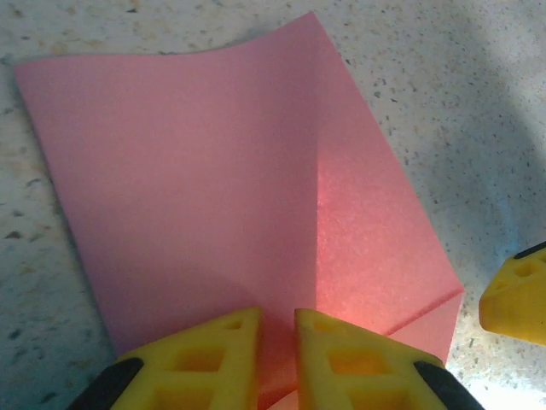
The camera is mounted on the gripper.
**How much further from the camera does point (x=266, y=151) appear to be than point (x=321, y=329)?**
3.3 cm

**How much distance separates the camera from point (x=45, y=110)?**
8.0 cm

**is point (x=280, y=265) nearer to camera compared to point (x=69, y=152)
True or false?**
false

**Find the distance between point (x=101, y=145) and the camera.**
8.6 cm

